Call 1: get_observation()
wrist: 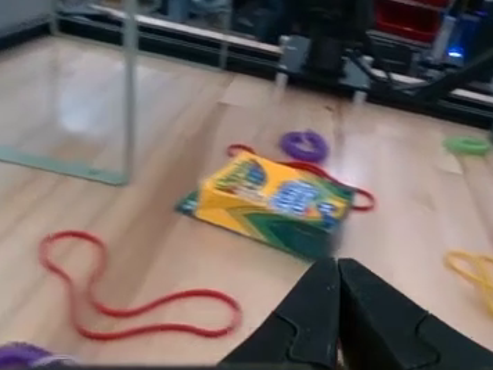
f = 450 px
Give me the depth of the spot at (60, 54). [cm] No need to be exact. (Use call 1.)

57 cm.

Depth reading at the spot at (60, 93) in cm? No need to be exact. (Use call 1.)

Somewhere near 47 cm.

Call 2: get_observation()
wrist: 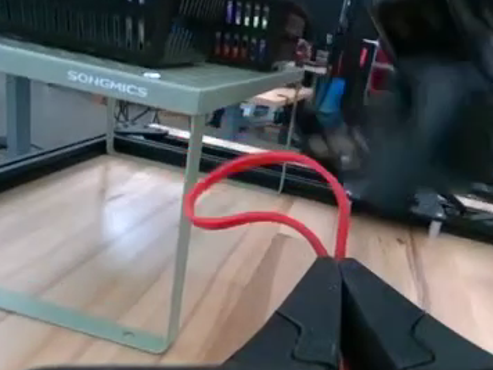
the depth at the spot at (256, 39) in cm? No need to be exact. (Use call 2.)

35 cm.

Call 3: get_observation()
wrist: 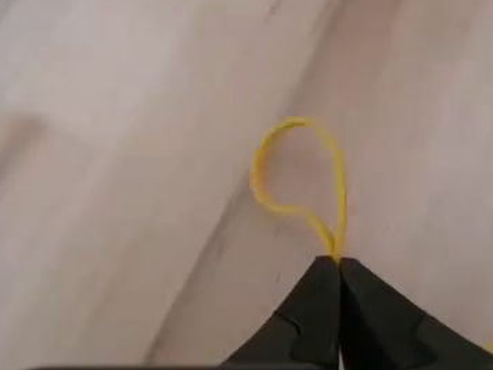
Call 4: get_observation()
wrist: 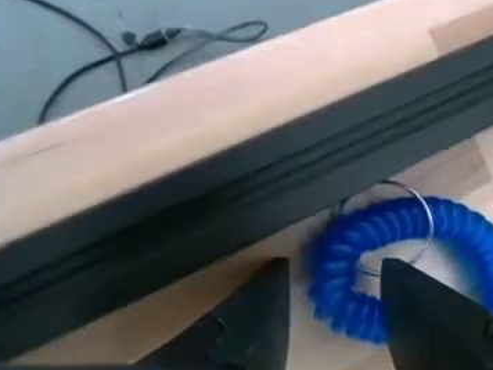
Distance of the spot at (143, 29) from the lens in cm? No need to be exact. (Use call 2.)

It's 25 cm away.

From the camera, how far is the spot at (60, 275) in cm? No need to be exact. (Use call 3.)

I'd say 14 cm.

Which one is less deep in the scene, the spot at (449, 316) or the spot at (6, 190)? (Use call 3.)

It looks like the spot at (449, 316) is nearer.

